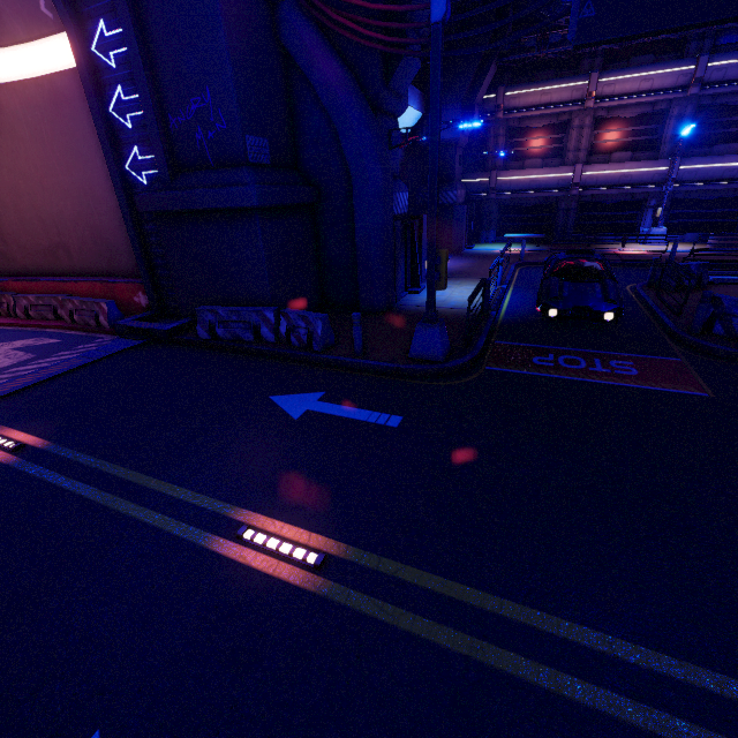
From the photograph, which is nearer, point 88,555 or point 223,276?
point 88,555

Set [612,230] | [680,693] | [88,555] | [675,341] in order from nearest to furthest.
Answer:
[680,693] < [88,555] < [675,341] < [612,230]

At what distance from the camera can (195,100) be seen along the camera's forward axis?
9.59 m

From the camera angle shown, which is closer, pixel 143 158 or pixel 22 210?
pixel 143 158

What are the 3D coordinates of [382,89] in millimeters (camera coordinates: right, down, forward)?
(417, -8798, 11609)

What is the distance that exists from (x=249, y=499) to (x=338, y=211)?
9.61m

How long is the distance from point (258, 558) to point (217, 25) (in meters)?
11.3

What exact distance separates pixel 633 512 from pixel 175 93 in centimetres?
1339

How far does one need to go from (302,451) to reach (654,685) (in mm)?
4798

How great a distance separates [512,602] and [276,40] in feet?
44.9

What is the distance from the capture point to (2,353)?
11.2m

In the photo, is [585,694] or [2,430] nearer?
[585,694]

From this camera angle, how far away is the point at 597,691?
304 cm

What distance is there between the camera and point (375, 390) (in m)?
7.93

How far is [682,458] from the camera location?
5.54 meters

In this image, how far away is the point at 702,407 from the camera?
22.1 ft

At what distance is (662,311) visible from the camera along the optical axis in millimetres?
11156

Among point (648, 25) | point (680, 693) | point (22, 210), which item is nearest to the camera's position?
point (680, 693)

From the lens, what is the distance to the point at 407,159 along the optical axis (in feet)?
77.3

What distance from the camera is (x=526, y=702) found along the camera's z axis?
300 cm

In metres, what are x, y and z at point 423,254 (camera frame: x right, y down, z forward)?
(2.37, -4.96, 15.96)

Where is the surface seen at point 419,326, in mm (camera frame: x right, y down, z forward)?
(1180, -990, 8680)

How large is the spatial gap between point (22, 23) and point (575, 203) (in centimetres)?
2747
